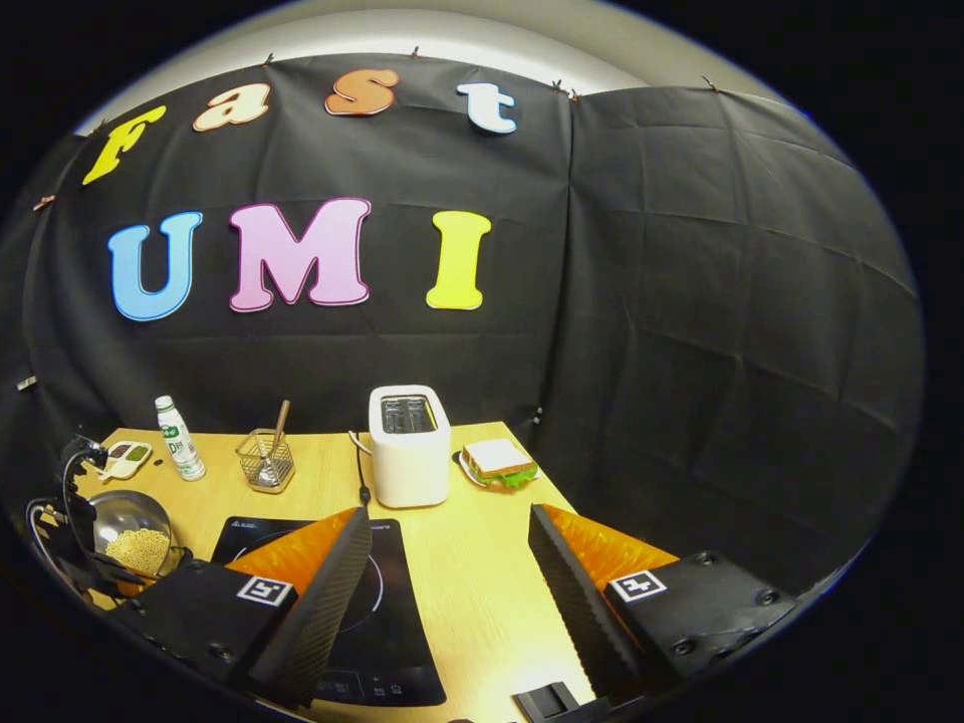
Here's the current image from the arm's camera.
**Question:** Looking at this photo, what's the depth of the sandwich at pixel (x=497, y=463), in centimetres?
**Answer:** 55.5cm

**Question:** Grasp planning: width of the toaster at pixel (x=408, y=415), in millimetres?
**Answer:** 117mm

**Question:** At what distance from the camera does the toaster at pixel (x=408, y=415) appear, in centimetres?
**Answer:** 54.0cm

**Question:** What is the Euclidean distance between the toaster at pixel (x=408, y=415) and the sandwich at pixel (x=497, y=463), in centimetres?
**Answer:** 19.0cm

